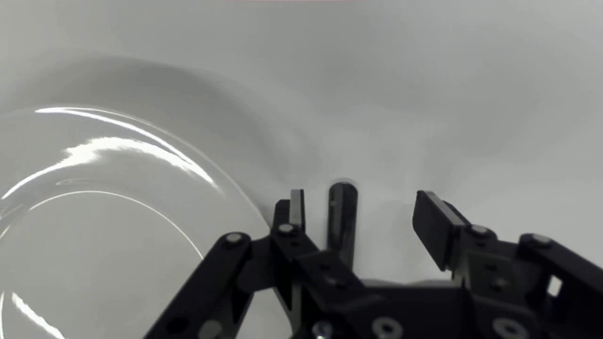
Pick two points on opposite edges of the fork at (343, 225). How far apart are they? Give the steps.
Real size ≈ 1.6 cm
Edges: (327, 225), (355, 226)
Size in pixels = √((355 - 327)² + (226 - 225)²) = 28 px
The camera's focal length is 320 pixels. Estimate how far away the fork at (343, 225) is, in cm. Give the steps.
Distance from the camera = focal length × real size / size in pixels = 320 × 1.6 / 28 = 18.3 cm
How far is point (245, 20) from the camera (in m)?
0.18
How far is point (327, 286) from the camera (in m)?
0.09
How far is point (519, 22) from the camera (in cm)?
16.1
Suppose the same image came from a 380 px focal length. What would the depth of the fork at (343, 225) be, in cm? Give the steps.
Distance from the camera = focal length × real size / size in pixels = 380 × 1.6 / 28 = 21.7 cm
